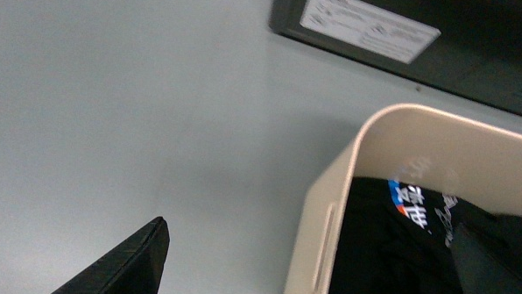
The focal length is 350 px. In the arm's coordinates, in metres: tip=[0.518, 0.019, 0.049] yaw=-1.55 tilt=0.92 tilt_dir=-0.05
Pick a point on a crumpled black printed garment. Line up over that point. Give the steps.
Crumpled black printed garment: pixel (381, 285)
Going straight down, the gripper lands at: (250, 292)
Error right in the picture: about 0.152 m
Error up in the picture: about 0.010 m
Picture right, in the arm's axes = (cos(yaw), sin(yaw)) = (cos(-1.55), sin(-1.55)) = (0.021, -1.000)
Picture up, in the arm's axes = (-sin(yaw), cos(yaw)) = (1.000, 0.021)
Move = error right * picture right + error up * picture up = 0.152 * (0.021, -1.000) + 0.010 * (1.000, 0.021) = (0.013, -0.152) m
New position = tip + move = (0.518, 0.019) + (0.013, -0.152) = (0.531, -0.133) m
Length of the move = sqrt(0.013^2 + (-0.152)^2) = 0.153 m
Lined up before the move (within 0.02 m)? 0.153 >= 0.02, so no
